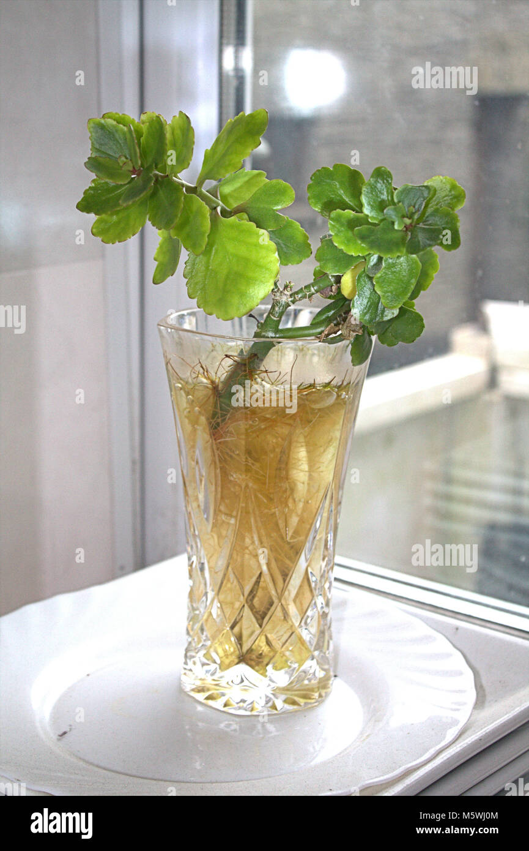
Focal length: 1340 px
Work out how far the glass base is from the camera's viewpoint. [mm] Tell me briefly. Roughly 541 millimetres from the viewpoint.
Please tell me the depth of the green plant as seen from the camera. [mm] Tell me briefly. Depth: 483 millimetres.
Could you tell me the width of the green plant? [mm] Tell me briefly. Around 129 millimetres across.
Jaw opening for the plant stem near [268, 341]? [mm] Tell me briefly. I'd put it at 8 millimetres.
How much length does the glass base have? [mm] Tell me briefly. I'd say 59 millimetres.
